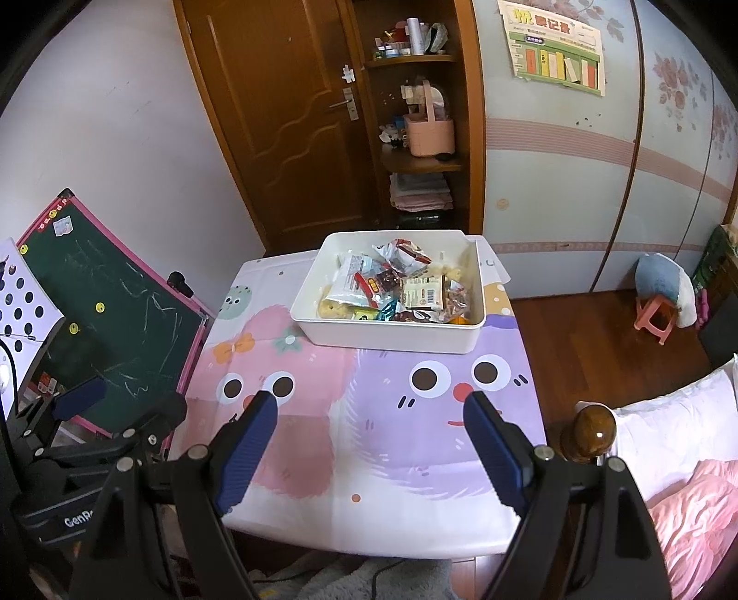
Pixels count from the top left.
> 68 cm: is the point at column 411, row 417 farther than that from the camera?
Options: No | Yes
No
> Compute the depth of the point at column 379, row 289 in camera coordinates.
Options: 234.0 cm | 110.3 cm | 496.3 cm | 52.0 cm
52.0 cm
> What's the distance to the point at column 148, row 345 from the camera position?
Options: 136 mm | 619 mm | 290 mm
619 mm
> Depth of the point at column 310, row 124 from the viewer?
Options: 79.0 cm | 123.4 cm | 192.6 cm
123.4 cm
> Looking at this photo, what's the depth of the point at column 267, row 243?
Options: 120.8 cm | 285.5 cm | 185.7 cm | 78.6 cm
185.7 cm
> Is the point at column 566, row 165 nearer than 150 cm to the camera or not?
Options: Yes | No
Yes
